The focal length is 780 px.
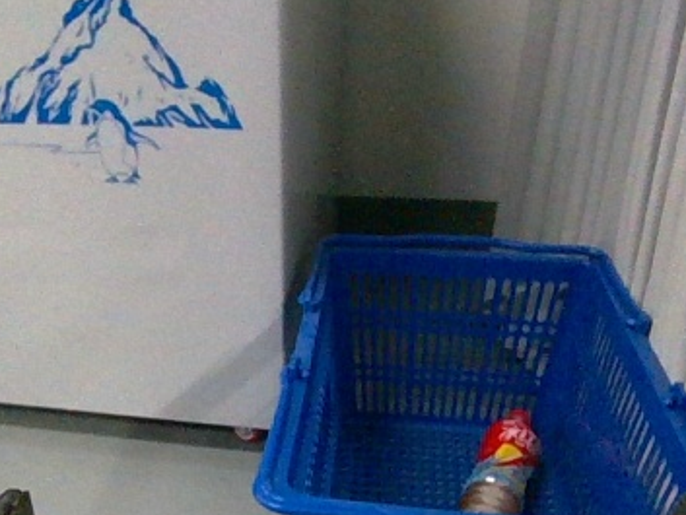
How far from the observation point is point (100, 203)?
0.76 metres

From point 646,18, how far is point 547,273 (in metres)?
0.26

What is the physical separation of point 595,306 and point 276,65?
39.1 cm

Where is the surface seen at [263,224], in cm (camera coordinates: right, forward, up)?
(-7.8, 75.6, 3.1)

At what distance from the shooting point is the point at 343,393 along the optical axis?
901 mm

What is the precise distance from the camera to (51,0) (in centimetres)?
67.7

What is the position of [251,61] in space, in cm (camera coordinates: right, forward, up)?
(-8.1, 69.1, 16.9)

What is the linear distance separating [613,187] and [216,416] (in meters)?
0.49

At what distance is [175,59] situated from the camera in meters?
0.69

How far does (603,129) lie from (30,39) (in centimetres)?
57.0

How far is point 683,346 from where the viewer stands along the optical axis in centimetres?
63.4

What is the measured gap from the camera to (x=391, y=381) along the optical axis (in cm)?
92.5

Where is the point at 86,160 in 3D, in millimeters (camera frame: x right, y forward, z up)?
(-246, 738, 93)

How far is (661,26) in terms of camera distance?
686 millimetres

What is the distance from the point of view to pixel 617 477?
2.204 feet

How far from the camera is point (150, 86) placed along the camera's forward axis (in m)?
0.70

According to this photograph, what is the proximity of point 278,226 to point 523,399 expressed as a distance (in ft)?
1.24

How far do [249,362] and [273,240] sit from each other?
0.487 ft
